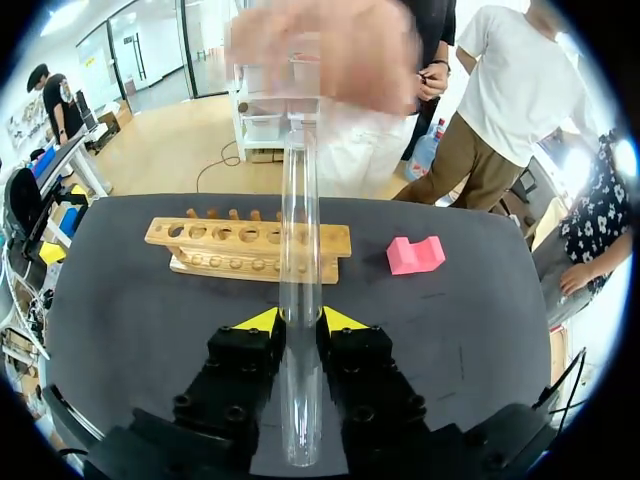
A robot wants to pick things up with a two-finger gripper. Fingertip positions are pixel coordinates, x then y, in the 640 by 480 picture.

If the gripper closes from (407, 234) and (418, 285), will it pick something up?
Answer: Yes

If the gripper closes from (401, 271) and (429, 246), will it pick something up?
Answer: No

